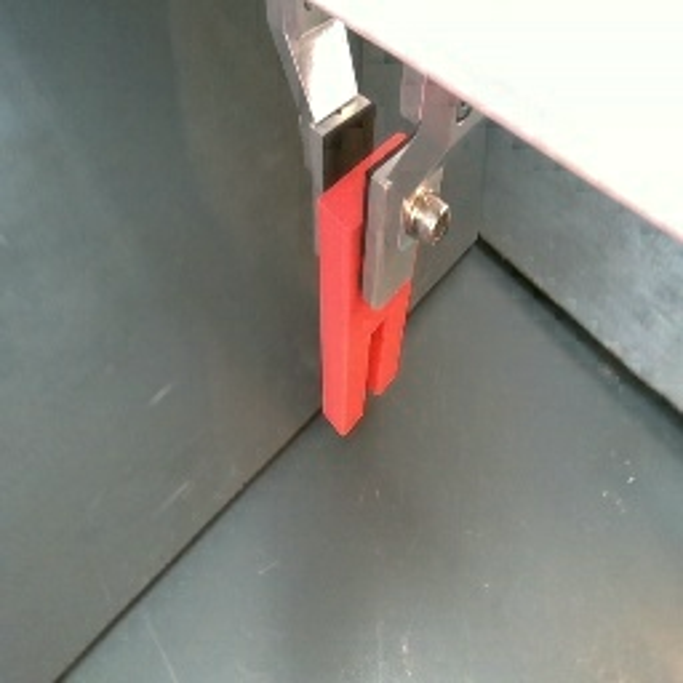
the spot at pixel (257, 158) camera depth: 19 centimeters
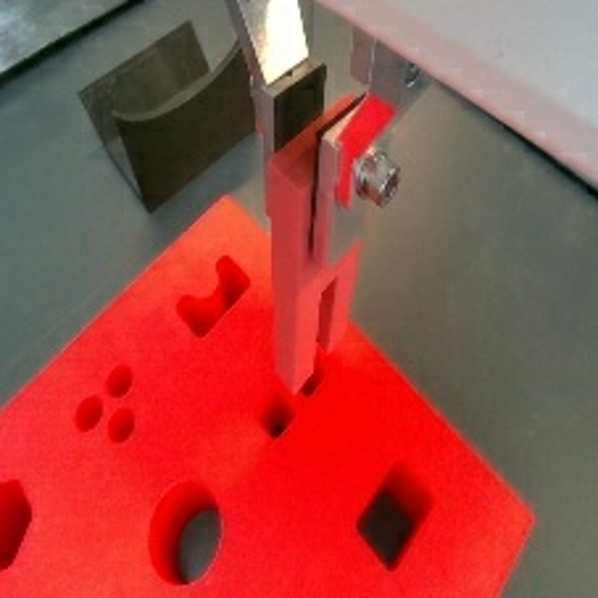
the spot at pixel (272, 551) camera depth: 19 centimeters
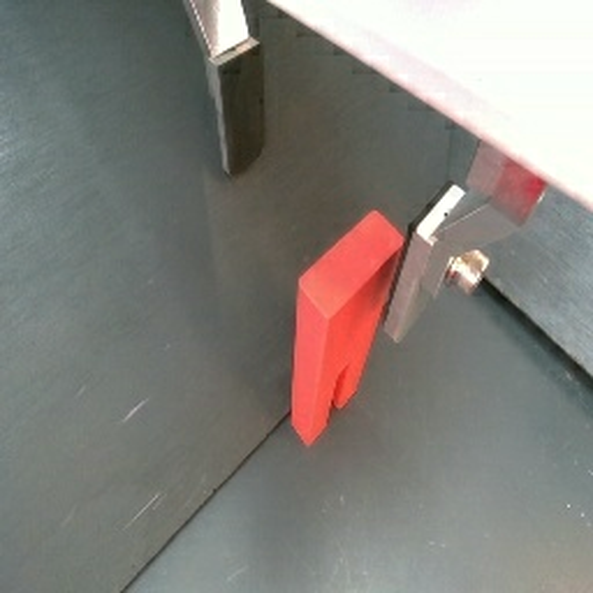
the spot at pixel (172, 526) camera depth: 17 centimeters
